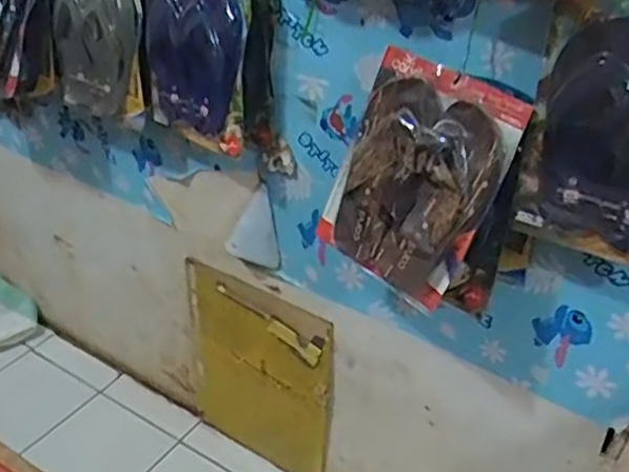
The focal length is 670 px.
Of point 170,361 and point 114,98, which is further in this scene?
point 170,361

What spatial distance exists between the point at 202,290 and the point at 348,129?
1.950ft

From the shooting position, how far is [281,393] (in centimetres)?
153.6

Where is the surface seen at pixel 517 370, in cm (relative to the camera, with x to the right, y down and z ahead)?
(34.7, 23.0, 114.5)

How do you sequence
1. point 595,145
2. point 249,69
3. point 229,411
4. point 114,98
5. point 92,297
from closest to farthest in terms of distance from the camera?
point 595,145
point 249,69
point 114,98
point 229,411
point 92,297

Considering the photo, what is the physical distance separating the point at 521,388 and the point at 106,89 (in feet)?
3.05

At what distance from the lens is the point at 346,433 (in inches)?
58.40

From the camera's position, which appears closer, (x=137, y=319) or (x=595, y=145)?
(x=595, y=145)

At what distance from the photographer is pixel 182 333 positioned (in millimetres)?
1698

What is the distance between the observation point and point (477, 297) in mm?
1002

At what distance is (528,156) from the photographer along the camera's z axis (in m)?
0.87

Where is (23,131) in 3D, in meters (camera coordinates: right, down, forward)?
(-0.720, -0.260, 1.658)

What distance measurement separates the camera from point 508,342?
3.713 feet

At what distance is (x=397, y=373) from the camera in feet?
4.33

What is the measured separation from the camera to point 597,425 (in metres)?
1.10

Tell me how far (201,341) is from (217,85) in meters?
0.73

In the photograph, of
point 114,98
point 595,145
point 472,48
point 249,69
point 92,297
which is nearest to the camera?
point 595,145

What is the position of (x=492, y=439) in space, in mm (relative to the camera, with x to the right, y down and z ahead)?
(333, 382, 1255)

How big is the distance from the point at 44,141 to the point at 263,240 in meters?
0.68

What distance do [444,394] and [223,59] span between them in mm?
731

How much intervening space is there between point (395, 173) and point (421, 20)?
8.56 inches

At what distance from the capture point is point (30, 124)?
162.5cm

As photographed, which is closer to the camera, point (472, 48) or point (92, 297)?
point (472, 48)
